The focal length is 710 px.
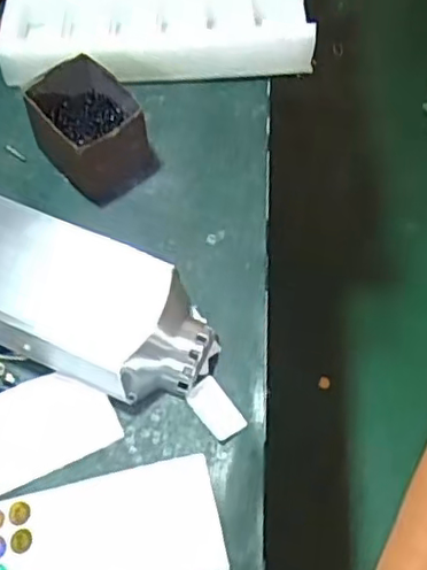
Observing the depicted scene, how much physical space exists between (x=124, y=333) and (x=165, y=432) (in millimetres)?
107

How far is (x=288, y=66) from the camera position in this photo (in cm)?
94.6

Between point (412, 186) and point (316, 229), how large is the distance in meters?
0.261

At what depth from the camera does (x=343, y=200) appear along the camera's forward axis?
69.30 inches

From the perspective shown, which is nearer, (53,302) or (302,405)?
(53,302)

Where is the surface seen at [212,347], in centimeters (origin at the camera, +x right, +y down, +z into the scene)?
(-0.1, 6.7, 78.6)

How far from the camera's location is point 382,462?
1.778 meters

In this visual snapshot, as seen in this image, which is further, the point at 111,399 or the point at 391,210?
the point at 391,210

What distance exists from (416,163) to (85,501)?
4.326ft

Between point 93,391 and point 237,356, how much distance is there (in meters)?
0.158

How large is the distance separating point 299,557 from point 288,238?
0.728m

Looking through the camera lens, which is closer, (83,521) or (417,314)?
(83,521)

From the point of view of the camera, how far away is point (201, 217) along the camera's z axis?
0.860 m

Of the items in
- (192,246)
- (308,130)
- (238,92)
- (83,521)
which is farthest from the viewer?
(308,130)

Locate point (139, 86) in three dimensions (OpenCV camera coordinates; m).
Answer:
(-0.102, -0.272, 0.955)

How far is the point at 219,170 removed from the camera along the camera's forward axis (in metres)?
0.895

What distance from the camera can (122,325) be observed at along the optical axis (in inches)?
29.33

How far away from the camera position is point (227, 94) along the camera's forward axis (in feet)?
3.163

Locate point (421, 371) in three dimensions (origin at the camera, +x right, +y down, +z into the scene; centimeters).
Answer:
(51.1, 21.0, 181.4)

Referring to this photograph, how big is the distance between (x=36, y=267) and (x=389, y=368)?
124.8cm

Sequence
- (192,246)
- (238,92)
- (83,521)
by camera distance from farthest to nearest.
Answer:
1. (238,92)
2. (192,246)
3. (83,521)

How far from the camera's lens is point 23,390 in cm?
75.2

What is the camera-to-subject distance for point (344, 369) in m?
1.793
